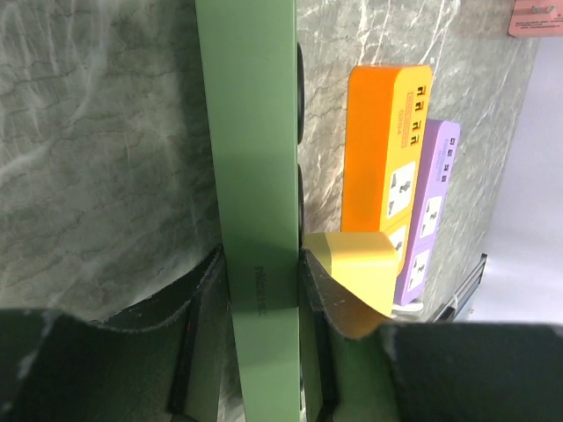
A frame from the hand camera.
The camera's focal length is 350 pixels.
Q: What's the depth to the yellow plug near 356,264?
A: Roughly 15.7 cm from the viewpoint.
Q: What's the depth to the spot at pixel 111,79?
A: Roughly 11.4 cm from the viewpoint.
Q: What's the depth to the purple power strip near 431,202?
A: Roughly 28.1 cm from the viewpoint.
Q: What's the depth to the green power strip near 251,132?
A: Roughly 10.8 cm from the viewpoint.
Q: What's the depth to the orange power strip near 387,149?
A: Roughly 20.5 cm from the viewpoint.
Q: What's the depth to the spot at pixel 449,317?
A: Roughly 59.7 cm from the viewpoint.
